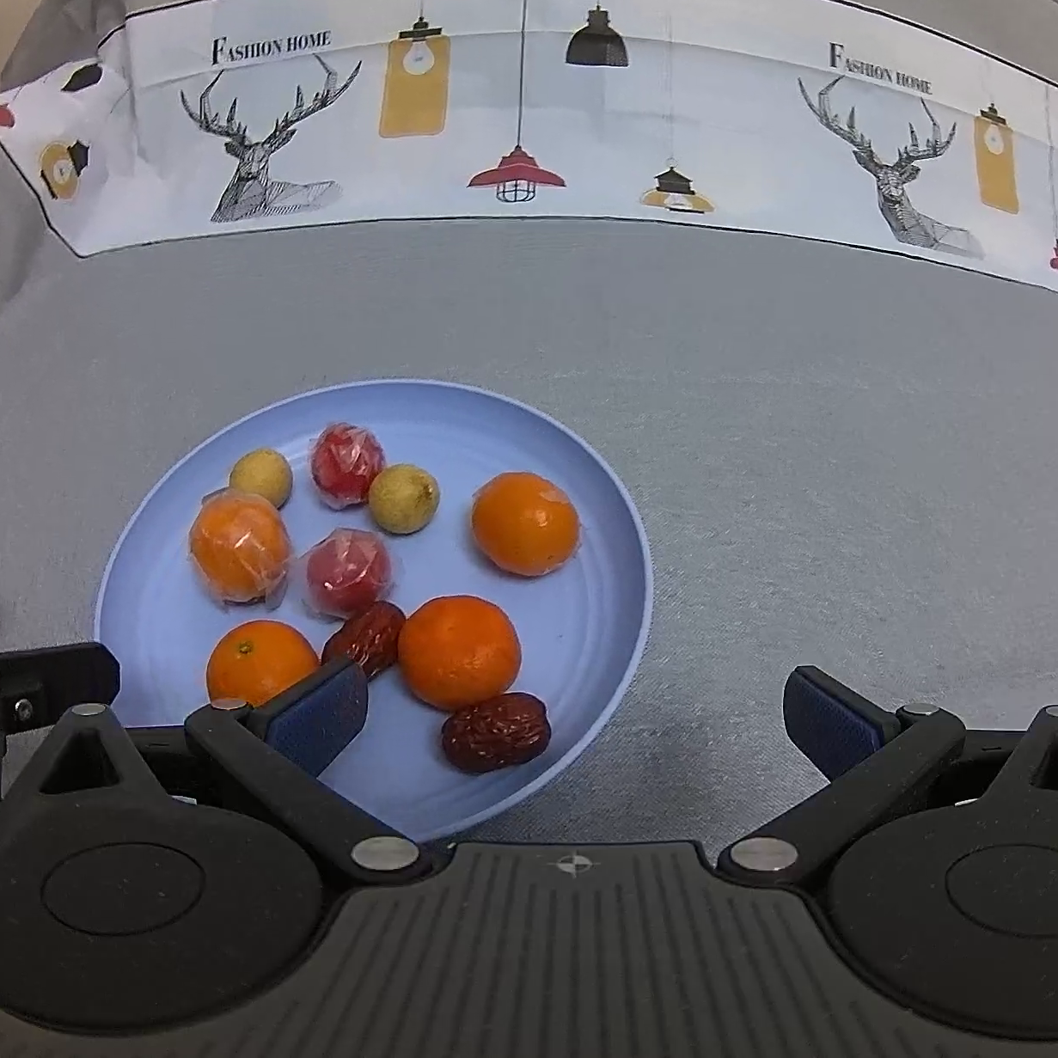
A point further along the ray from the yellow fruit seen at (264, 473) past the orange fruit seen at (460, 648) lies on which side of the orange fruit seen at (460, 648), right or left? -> right
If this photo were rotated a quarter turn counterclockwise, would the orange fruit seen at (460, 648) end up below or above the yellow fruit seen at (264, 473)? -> above
